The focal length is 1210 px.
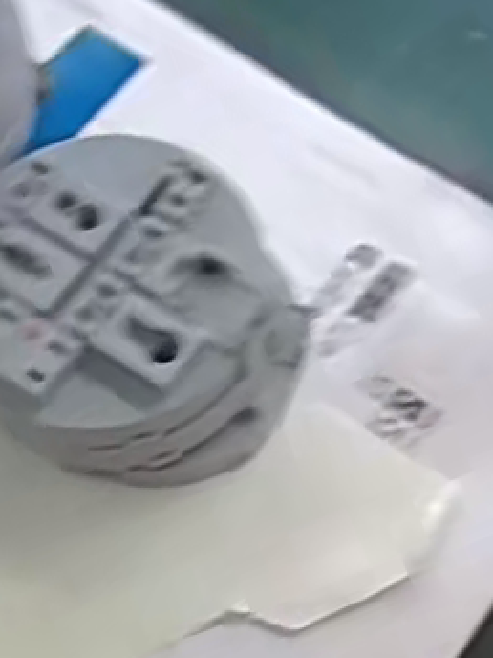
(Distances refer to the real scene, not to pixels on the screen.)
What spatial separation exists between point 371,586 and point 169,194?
138 mm

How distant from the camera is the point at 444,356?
0.432 metres

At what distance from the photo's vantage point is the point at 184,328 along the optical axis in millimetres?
367

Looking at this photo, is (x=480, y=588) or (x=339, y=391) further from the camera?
(x=339, y=391)

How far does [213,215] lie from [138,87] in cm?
11.7

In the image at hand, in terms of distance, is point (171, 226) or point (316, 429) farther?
point (316, 429)

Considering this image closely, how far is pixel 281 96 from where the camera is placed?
0.485m

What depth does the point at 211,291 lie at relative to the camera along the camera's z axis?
1.230ft

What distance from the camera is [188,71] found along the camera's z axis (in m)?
0.487

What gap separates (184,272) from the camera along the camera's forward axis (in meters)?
0.377

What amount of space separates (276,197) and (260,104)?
0.040 metres

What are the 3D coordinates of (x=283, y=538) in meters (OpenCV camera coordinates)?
(0.013, 0.069, 0.398)

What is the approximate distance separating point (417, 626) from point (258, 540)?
0.058m

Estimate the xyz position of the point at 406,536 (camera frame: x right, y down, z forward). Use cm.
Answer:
(5.2, 6.7, 39.4)

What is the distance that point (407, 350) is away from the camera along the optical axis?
1.427ft

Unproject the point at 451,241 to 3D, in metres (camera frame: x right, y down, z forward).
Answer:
(0.073, -0.030, 0.454)

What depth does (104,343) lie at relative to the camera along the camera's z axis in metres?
0.365

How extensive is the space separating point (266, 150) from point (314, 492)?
141mm

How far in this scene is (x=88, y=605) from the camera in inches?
15.13

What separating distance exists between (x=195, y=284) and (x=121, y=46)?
0.505ft
